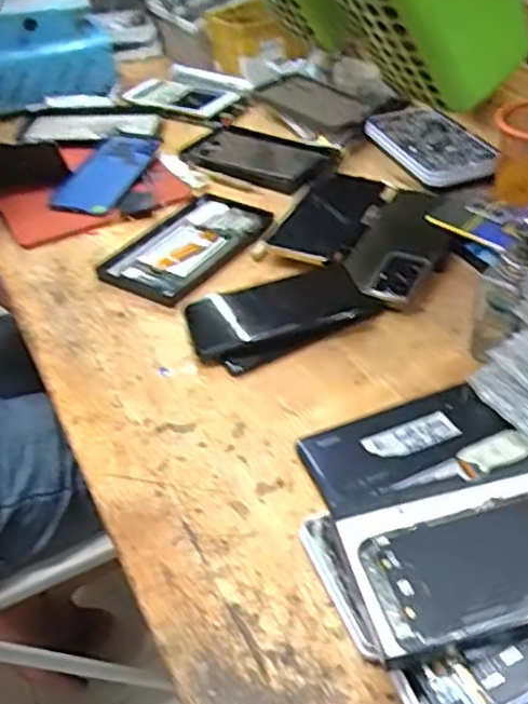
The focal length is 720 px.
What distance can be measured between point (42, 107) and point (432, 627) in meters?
0.862

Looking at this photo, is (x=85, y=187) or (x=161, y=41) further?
(x=161, y=41)

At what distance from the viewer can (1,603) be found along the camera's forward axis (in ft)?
2.582

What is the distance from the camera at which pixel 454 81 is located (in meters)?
0.364

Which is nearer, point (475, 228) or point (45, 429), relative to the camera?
point (475, 228)

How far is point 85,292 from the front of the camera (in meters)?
0.701

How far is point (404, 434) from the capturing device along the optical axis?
1.727 ft

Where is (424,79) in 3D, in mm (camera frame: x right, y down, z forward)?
(83, -140, 370)

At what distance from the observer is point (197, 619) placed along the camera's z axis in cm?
43.5

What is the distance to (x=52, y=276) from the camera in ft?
2.410

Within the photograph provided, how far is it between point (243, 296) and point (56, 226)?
0.822 feet

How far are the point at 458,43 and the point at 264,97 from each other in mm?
678

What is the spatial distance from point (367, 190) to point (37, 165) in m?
0.373

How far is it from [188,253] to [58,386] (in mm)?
197

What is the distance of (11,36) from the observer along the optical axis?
0.906m

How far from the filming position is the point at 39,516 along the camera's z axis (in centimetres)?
76.0

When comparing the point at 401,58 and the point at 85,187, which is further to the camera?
the point at 85,187

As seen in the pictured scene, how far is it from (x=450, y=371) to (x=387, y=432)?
3.72 inches

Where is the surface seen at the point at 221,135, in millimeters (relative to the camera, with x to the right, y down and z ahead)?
(-52, -274, 932)

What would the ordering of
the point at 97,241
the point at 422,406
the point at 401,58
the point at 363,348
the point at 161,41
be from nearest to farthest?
the point at 401,58, the point at 422,406, the point at 363,348, the point at 97,241, the point at 161,41

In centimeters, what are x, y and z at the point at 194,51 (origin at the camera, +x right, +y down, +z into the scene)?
(-10.1, -44.7, 110.4)

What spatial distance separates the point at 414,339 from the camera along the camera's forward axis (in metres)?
0.619

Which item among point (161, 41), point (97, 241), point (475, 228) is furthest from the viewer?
point (161, 41)
